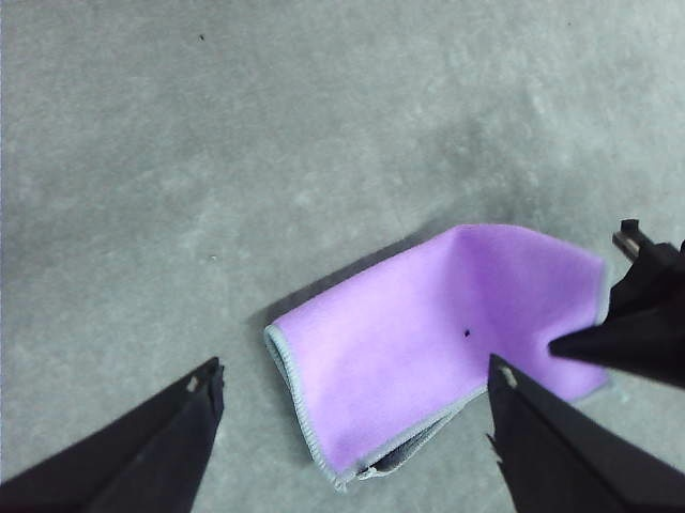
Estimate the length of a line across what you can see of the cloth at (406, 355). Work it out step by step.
Real span: about 17.8 cm
Endpoints: (295, 400), (605, 276)
Span in the image = sqrt((605 - 295)^2 + (400 - 276)^2) = 334 px
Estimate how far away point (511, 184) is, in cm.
40.3
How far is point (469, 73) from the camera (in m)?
0.401
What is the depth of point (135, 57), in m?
0.277
